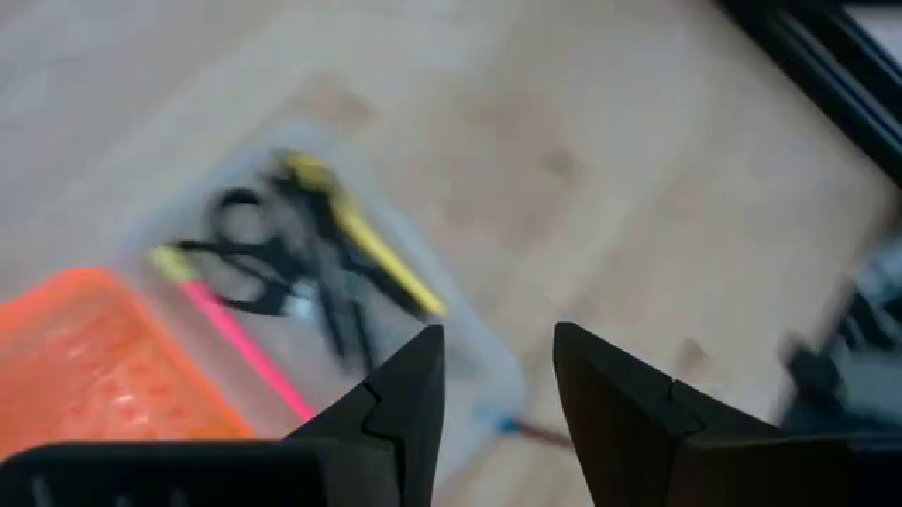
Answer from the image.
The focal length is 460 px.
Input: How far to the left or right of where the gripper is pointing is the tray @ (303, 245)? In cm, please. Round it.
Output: 11 left
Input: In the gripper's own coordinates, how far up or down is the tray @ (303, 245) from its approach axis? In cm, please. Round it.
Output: 3 down
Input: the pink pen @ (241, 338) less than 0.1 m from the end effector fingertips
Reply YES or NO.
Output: NO
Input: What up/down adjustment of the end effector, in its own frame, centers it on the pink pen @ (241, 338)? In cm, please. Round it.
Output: 8 down
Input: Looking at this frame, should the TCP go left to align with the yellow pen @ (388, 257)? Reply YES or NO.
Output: YES
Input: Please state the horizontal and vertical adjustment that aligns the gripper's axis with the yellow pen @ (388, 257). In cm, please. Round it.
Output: 5 left; 4 down
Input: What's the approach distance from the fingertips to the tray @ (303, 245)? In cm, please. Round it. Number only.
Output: 17
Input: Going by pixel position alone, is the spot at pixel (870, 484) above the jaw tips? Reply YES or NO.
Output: NO
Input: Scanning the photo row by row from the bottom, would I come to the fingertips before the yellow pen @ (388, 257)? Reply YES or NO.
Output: YES
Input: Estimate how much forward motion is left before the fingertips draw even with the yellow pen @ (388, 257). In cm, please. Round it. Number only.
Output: 17
